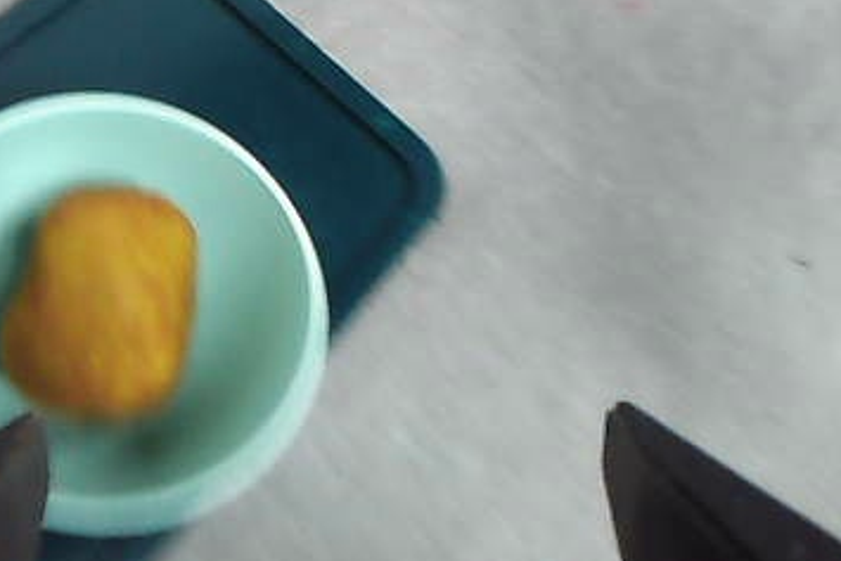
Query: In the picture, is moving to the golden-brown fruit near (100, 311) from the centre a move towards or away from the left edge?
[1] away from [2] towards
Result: 2
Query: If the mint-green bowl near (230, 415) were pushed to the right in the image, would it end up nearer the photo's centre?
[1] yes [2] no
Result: 1
